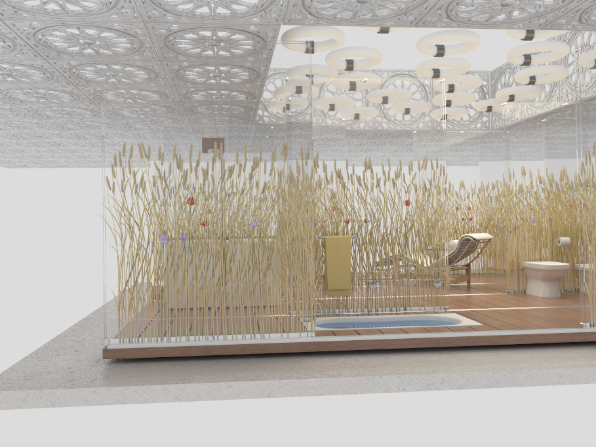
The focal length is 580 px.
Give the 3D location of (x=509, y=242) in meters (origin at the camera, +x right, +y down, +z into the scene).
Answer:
(2.87, 0.25, 7.95)

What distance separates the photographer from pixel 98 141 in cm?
1229

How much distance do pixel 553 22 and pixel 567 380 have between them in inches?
123

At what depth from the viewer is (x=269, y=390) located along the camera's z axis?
4380mm

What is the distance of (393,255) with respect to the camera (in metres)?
6.47

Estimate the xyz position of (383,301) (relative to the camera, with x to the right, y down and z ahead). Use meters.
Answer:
(0.94, 0.86, 6.46)

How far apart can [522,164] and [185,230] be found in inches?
200

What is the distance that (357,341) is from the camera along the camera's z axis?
5.17m

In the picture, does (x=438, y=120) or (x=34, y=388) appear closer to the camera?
(x=34, y=388)

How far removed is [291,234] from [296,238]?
5 centimetres

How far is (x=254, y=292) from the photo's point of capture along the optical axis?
16.5 ft

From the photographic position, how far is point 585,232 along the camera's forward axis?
5404mm

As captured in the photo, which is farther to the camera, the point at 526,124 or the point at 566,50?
the point at 526,124

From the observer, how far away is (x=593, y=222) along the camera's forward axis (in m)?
5.41

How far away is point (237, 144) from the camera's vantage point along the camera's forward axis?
16.5 ft

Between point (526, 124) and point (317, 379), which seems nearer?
point (317, 379)

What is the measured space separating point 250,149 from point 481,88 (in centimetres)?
830

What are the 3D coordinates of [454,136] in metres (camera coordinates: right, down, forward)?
(2.81, -1.57, 10.46)

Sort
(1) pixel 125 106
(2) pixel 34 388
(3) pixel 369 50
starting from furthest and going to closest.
(3) pixel 369 50
(1) pixel 125 106
(2) pixel 34 388

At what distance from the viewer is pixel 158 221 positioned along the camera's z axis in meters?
4.94

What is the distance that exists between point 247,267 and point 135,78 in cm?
188

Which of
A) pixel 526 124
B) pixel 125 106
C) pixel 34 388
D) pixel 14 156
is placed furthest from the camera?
pixel 14 156

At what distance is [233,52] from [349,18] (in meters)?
1.06
